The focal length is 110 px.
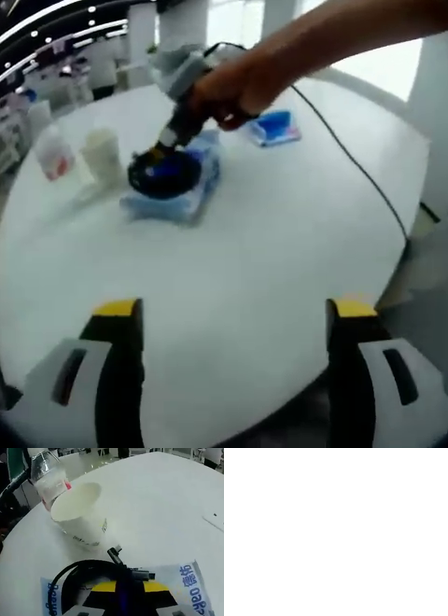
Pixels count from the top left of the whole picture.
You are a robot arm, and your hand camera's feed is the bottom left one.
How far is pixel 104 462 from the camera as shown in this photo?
293.9 centimetres

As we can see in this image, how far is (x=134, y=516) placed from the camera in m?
0.20

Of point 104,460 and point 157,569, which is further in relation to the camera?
point 104,460

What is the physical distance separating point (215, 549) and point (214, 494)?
218mm

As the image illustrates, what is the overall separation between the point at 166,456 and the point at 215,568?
0.68m

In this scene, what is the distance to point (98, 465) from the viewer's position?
2.83m

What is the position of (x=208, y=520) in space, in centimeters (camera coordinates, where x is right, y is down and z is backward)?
(19.2, -2.5, -15.5)

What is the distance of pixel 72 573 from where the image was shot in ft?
0.39

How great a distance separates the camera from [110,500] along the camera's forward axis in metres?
0.24

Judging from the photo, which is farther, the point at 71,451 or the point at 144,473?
the point at 71,451

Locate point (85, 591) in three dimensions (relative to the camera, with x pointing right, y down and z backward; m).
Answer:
(-0.035, 0.070, -0.114)

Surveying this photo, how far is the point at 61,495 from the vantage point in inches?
5.19

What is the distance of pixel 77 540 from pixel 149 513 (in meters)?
0.14

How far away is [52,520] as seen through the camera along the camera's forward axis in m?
0.24

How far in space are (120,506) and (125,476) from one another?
0.16 metres

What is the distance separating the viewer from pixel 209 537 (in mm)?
133

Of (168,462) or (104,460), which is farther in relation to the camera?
(104,460)

